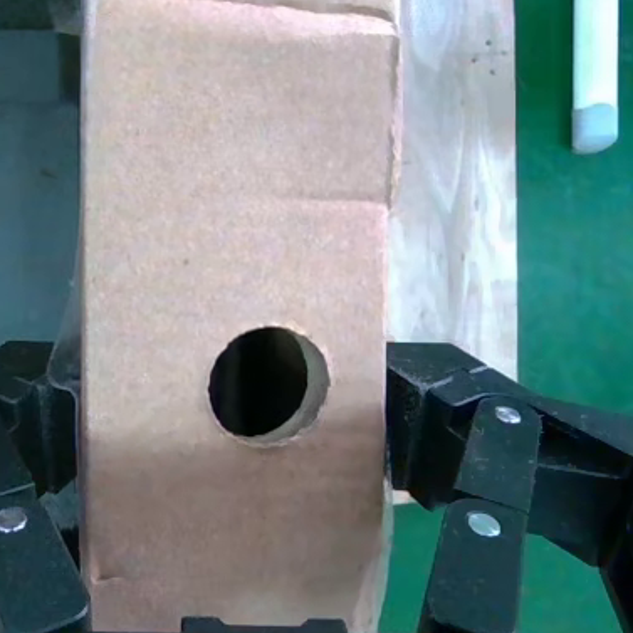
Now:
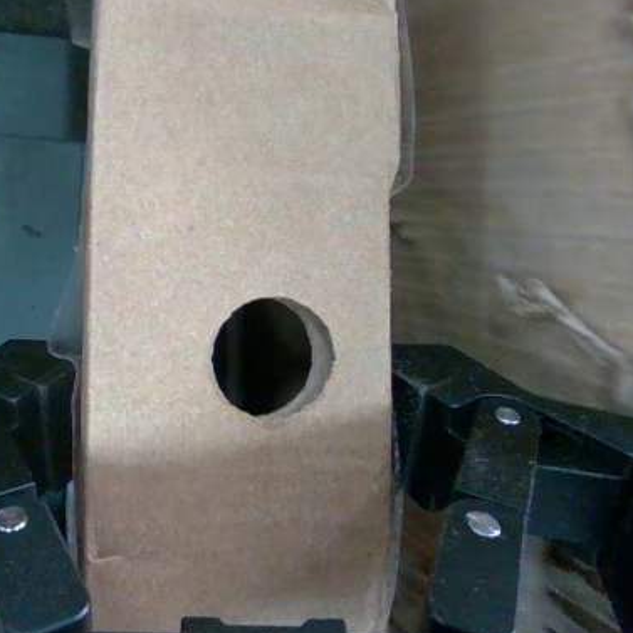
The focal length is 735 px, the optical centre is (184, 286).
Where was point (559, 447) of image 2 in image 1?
on the gripper
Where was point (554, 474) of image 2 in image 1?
on the gripper
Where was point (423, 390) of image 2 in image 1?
on the gripper
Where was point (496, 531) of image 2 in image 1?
on the gripper
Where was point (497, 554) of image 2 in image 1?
on the gripper
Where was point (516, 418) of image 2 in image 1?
on the gripper
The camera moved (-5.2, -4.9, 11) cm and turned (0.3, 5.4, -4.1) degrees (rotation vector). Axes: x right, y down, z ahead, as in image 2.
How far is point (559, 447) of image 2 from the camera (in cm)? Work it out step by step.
Match in image 1: it moves with the camera, so can't triangulate
Depth by eye ≈ 10.9 cm
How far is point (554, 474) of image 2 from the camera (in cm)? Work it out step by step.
Match in image 1: it moves with the camera, so can't triangulate
Depth by eye ≈ 10.5 cm
